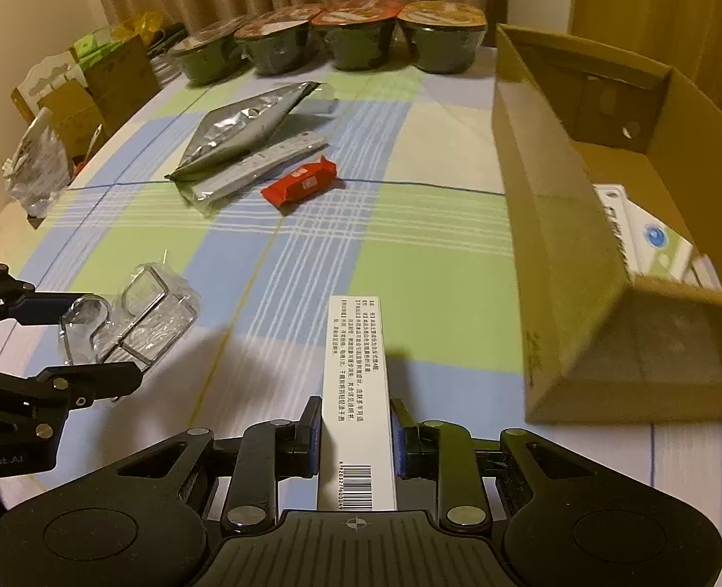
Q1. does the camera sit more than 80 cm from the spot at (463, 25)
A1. No

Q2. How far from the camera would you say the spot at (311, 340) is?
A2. 24.4 cm

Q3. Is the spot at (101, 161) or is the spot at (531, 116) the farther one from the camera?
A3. The spot at (101, 161)

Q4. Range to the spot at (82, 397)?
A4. 12.2 cm

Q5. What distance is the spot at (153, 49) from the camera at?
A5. 109.4 cm

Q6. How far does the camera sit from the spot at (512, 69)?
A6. 23.7 cm

